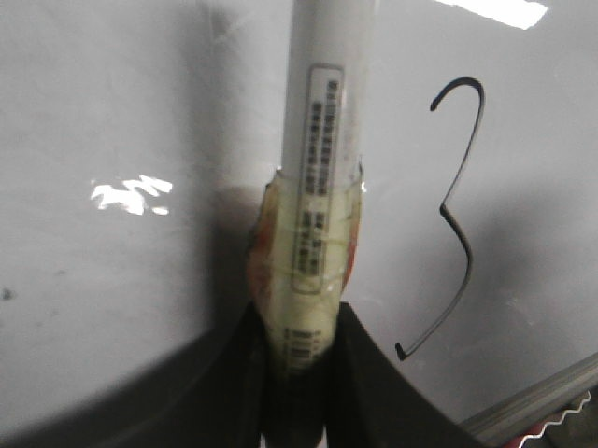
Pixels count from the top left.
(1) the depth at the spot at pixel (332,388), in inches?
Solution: 3.7 in
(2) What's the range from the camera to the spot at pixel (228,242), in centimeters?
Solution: 11.3 cm
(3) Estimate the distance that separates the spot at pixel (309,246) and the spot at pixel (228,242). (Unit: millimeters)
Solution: 39 mm
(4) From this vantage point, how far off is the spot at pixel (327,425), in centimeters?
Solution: 9.9 cm
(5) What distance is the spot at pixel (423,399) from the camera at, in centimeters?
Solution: 7.6 cm
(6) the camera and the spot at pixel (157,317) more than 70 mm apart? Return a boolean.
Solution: true
